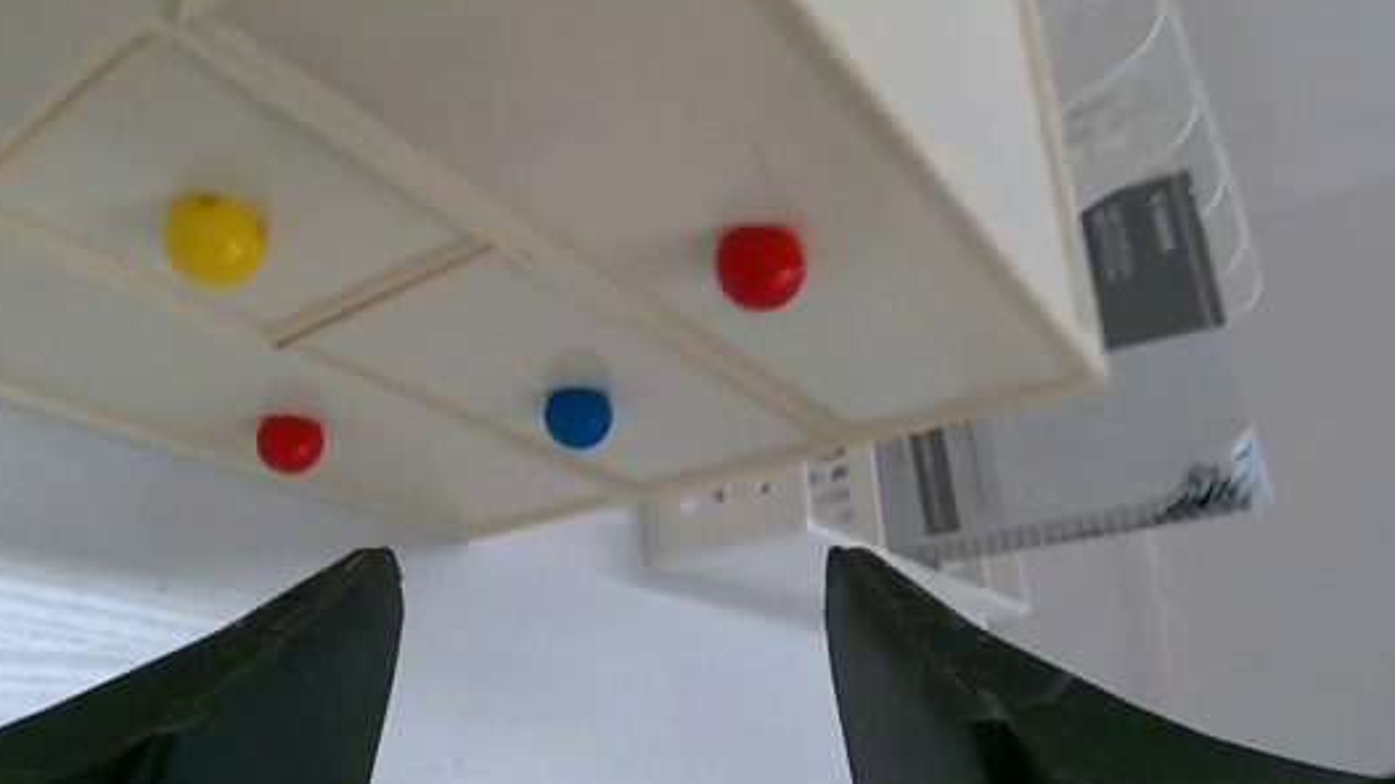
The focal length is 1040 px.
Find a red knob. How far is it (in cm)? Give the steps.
Location: (763, 255)
Edge pixels: (718, 267), (806, 267)
Size in the image = 806 - 718 = 88 px
True size ~ 1.8 cm
Depth = focal length * true size / size in the image = 1040 * 1.8 / 88 = 21.3 cm
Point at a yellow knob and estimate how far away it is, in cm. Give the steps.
Location: (218, 234)
Edge pixels: (165, 239), (266, 239)
Size in the image = 266 - 165 = 101 px
True size ~ 1.8 cm
Depth = focal length * true size / size in the image = 1040 * 1.8 / 101 = 18.5 cm
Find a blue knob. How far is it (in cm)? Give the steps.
Location: (575, 411)
Edge pixels: (546, 418), (612, 418)
Size in the image = 612 - 546 = 66 px
True size ~ 1.8 cm
Depth = focal length * true size / size in the image = 1040 * 1.8 / 66 = 28.4 cm
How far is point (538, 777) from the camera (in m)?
0.41
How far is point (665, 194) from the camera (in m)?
0.20
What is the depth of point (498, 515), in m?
0.38
